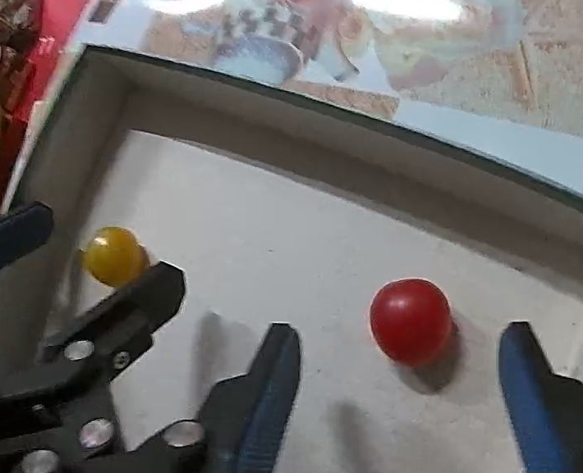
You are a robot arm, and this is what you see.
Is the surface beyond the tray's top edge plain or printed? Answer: Printed with colourful pictures
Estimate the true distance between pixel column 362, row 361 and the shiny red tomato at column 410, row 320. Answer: Approximately 0.029 m
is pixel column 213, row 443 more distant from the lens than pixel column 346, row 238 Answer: No
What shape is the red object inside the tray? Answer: Round, like a ball
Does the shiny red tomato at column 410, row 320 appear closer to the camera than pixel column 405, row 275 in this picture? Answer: Yes
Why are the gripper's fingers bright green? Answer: The gripper's fingers are not green; they are black.
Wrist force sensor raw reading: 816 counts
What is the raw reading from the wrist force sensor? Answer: The wrist force sensor's raw reading is 816 counts.
